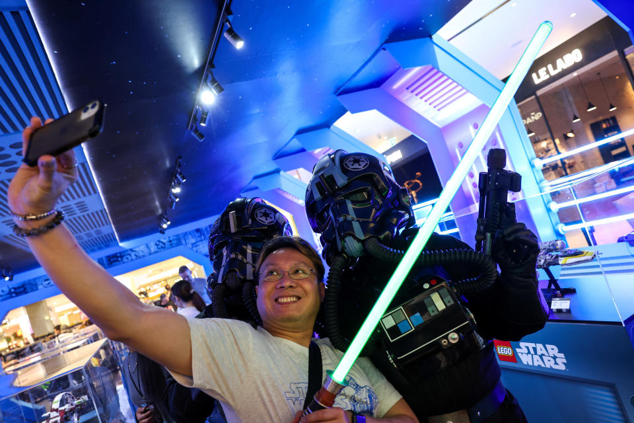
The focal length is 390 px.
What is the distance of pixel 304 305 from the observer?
1300mm

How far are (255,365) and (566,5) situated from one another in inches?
286

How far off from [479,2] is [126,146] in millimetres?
4791

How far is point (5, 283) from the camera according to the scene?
38.3 feet

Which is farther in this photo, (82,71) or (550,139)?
(550,139)

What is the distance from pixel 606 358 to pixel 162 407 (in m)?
1.85

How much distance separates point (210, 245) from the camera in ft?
7.31

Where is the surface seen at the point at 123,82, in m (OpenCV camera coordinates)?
(-1.68, -1.12, 3.38)

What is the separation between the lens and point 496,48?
22.1ft

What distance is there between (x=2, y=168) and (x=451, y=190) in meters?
5.21

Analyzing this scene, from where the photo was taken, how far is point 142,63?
3221 millimetres

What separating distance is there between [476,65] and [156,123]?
381cm

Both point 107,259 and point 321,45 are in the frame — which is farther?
point 107,259

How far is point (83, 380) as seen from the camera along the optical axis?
3.23m

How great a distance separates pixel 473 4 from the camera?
5.03 meters

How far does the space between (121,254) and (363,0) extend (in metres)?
11.7

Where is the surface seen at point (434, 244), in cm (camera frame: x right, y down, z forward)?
(43, 12, 142)

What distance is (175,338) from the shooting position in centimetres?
102

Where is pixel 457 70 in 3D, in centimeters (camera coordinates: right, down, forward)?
(166, -166, 460)

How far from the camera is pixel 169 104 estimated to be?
409cm

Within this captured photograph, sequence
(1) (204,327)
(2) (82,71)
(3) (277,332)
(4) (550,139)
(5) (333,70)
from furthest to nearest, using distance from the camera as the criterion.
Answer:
(4) (550,139)
(5) (333,70)
(2) (82,71)
(3) (277,332)
(1) (204,327)

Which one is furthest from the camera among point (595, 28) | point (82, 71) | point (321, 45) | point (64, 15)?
point (595, 28)

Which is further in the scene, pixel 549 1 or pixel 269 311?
pixel 549 1
